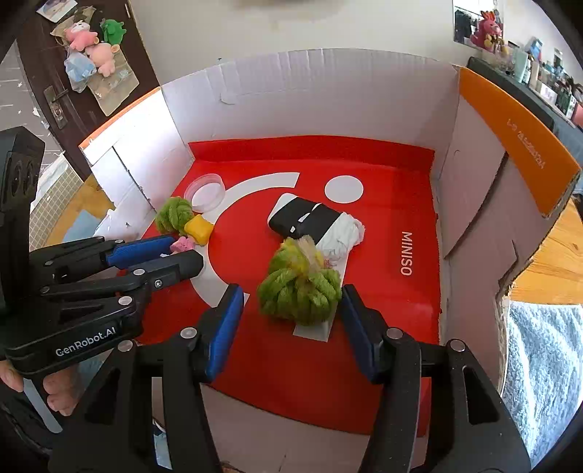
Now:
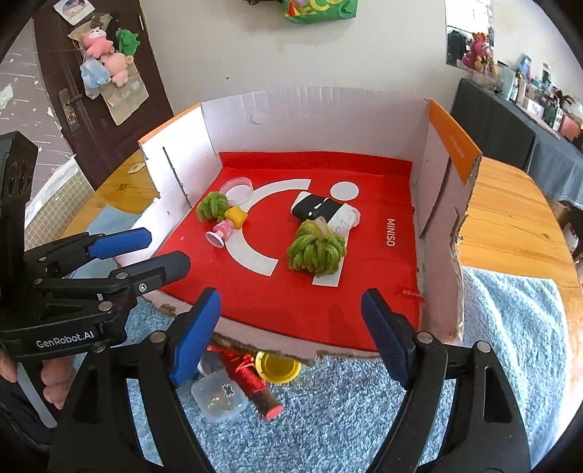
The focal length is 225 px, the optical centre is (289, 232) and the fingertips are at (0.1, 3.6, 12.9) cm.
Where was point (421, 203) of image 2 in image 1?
[447, 207]
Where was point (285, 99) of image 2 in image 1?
[260, 70]
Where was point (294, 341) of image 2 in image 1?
[264, 417]
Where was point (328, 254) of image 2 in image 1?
[313, 304]
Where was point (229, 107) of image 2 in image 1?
[193, 86]
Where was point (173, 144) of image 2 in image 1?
[129, 139]
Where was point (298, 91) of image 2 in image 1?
[277, 58]
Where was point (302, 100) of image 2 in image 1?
[284, 70]
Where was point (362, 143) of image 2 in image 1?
[368, 124]
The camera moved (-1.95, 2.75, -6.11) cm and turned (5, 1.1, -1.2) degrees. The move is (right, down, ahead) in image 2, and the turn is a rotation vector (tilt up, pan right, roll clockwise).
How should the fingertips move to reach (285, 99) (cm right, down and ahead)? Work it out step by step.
In image 1: (260, 70)
Lens distortion: too large to triangulate
Estimated depth ≈ 22.3 cm
Right of the camera ≈ -0.5 cm
Down from the camera ≈ -15.1 cm
Offset = (right, down, depth) − fingertips = (-0.5, -15.1, 22.3) − (0.1, 3.6, 12.9) = (-0.6, -18.7, 9.4) cm
If I closed now, would that point be between the fingertips? no
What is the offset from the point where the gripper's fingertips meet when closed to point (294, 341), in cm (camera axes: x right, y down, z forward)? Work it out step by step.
In image 1: (264, 417)
Lens distortion: too large to triangulate
Estimated depth ≈ 13.8 cm
Right of the camera ≈ 0.3 cm
Down from the camera ≈ 7.3 cm
Offset = (right, down, depth) − fingertips = (0.3, 7.3, 13.8) − (0.1, 3.6, 12.9) = (0.2, 3.7, 0.9) cm
If I closed now, would that point be between the fingertips? no
